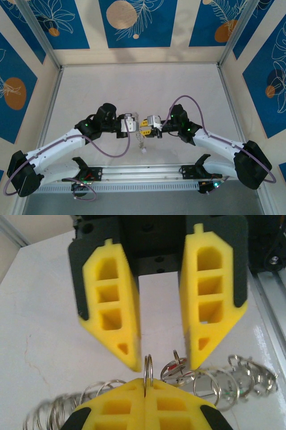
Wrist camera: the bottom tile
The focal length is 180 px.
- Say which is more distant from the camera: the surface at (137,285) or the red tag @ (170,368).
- The red tag @ (170,368), by depth.
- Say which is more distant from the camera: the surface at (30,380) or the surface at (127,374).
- The surface at (30,380), by depth.
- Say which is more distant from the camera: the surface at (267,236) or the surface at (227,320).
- The surface at (267,236), by depth.
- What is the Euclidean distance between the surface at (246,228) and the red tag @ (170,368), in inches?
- They're about 9 in apart.
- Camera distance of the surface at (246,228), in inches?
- 3 in.
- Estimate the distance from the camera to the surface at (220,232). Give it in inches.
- Around 3 in.
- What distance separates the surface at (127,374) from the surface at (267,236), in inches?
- Best guess: 14 in.
